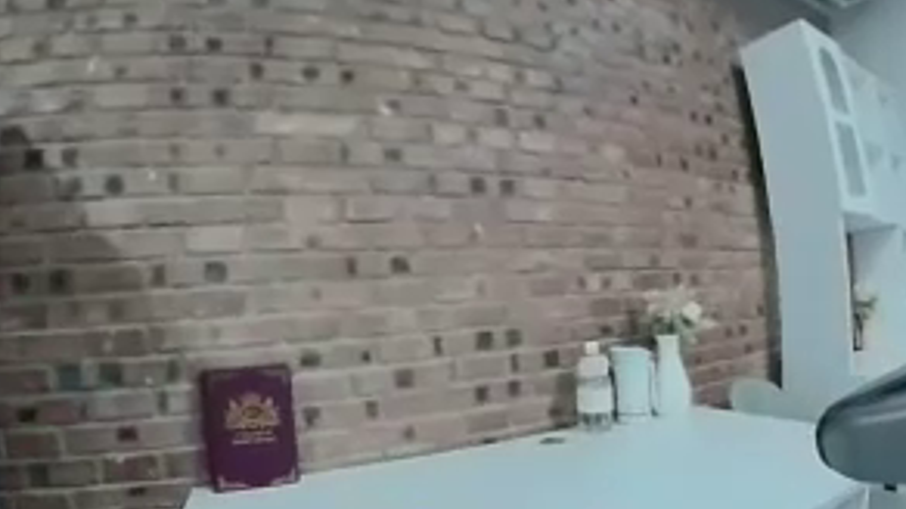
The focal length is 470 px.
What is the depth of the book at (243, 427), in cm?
84.6
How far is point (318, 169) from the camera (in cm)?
91.3
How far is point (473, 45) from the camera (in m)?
1.061
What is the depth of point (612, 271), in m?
1.188
